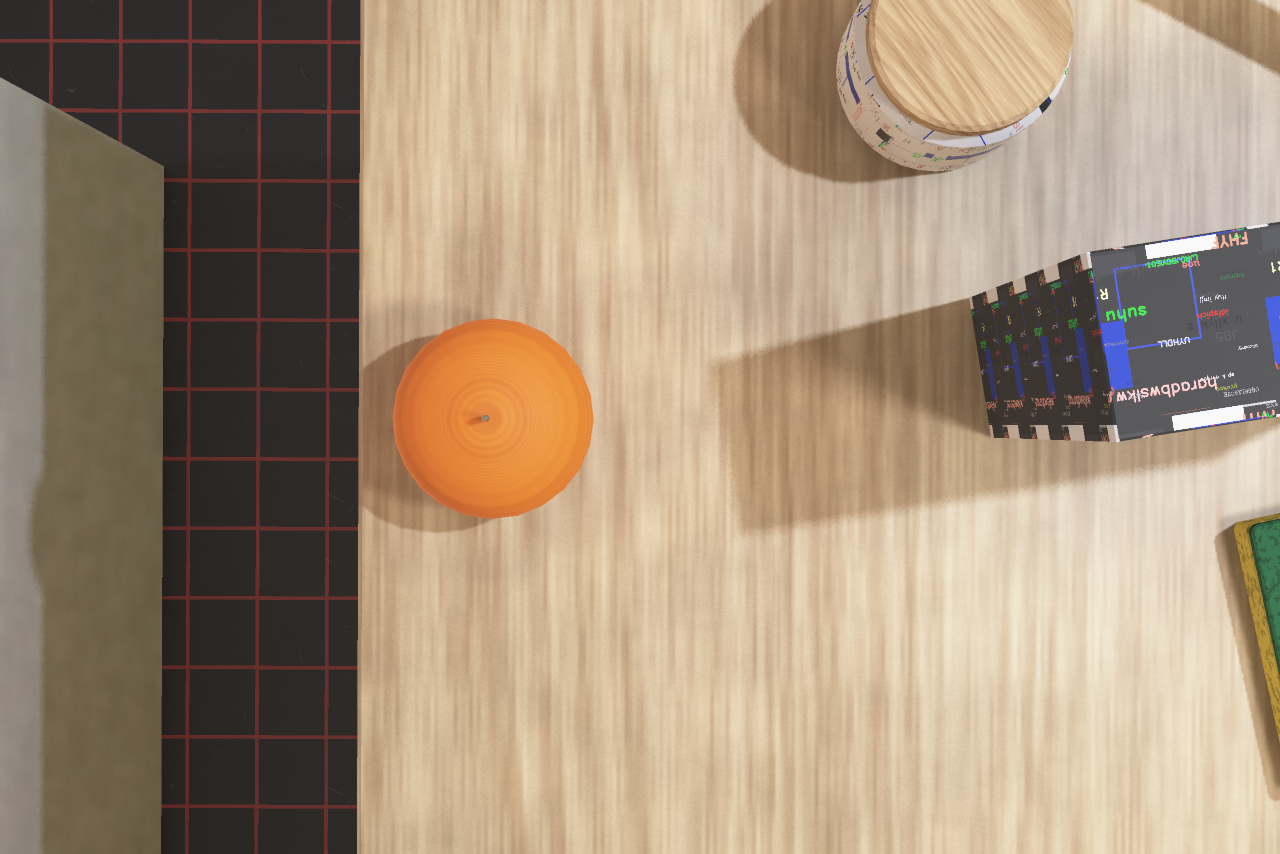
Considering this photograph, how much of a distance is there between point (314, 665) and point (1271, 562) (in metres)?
0.93

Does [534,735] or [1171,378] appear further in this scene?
[534,735]

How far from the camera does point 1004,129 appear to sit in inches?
29.79

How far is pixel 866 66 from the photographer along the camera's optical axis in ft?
2.48

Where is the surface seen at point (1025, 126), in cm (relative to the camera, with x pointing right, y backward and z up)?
(15.0, -76.0, 11.7)

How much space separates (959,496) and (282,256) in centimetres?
86.0

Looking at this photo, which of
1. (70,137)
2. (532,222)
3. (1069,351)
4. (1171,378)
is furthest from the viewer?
(70,137)

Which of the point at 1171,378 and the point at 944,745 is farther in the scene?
the point at 944,745

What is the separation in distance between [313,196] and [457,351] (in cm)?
83.2

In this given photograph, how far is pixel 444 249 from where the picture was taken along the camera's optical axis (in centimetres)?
83.7

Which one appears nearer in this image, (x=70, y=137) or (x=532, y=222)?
(x=532, y=222)

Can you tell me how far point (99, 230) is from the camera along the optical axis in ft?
4.53

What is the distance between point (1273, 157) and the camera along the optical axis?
837 mm

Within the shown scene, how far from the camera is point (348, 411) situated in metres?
1.57

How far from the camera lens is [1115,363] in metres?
0.62

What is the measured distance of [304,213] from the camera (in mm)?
1568

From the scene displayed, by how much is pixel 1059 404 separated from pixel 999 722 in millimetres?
199

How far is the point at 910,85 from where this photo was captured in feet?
2.43

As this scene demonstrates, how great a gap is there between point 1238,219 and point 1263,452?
10.0 centimetres

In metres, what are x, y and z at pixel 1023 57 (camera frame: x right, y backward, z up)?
(0.145, -0.740, 0.140)

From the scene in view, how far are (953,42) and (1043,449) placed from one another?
0.627 feet

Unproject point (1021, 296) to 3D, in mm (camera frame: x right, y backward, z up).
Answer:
(142, -727, 49)

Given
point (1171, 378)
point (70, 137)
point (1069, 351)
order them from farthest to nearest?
point (70, 137) → point (1069, 351) → point (1171, 378)
